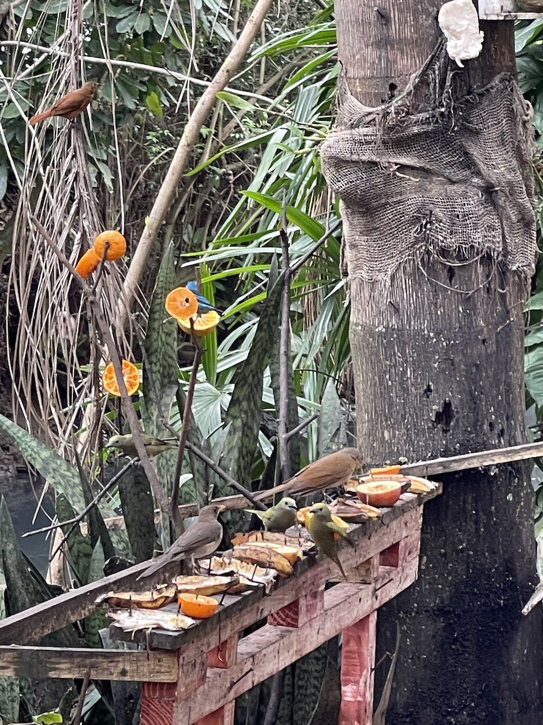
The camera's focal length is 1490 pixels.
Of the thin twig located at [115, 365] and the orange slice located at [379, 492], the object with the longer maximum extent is the thin twig.
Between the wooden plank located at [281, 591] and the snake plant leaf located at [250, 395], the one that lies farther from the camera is the snake plant leaf.
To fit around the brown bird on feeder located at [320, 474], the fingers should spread 0.05 meters.
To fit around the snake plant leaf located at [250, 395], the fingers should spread 0.05 meters.
